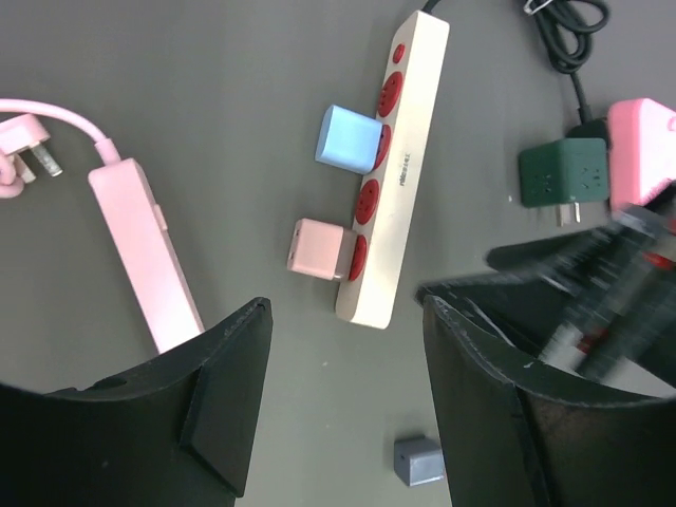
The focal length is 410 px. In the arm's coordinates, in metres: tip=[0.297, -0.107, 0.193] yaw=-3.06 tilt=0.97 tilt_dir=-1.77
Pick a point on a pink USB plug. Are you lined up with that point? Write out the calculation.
Pink USB plug: at (322, 247)
Spot straight below the gripper: (259, 289)
Gap right in the image: about 0.042 m
Gap up in the image: about 0.032 m
Image right, in the arm's axes = (cos(yaw), sin(yaw)) = (cos(-3.06), sin(-3.06)) = (-0.997, -0.082)
Image up, in the arm's axes = (-sin(yaw), cos(yaw)) = (0.082, -0.997)
Move = gap right * image right + gap up * image up = 0.042 * (-0.997, -0.082) + 0.032 * (0.082, -0.997) = (-0.039, -0.035) m
New position = tip + move = (0.297, -0.107) + (-0.039, -0.035) = (0.258, -0.142) m
Distance to move = sqrt((-0.039)^2 + (-0.035)^2) = 0.052 m
Lined up (within 0.02 m)? 0.052 >= 0.02, so no
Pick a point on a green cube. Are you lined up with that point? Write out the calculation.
Green cube: at (564, 171)
Spot straight below the gripper: (259, 289)
Gap right in the image: about 0.257 m
Gap up in the image: about 0.102 m
Image right, in the arm's axes = (cos(yaw), sin(yaw)) = (cos(-3.06), sin(-3.06)) = (-0.997, -0.082)
Image up, in the arm's axes = (-sin(yaw), cos(yaw)) = (0.082, -0.997)
Move = gap right * image right + gap up * image up = 0.257 * (-0.997, -0.082) + 0.102 * (0.082, -0.997) = (-0.248, -0.123) m
New position = tip + move = (0.297, -0.107) + (-0.248, -0.123) = (0.049, -0.230) m
Distance to move = sqrt((-0.248)^2 + (-0.123)^2) = 0.277 m
Lined up (within 0.02 m)? 0.277 >= 0.02, so no
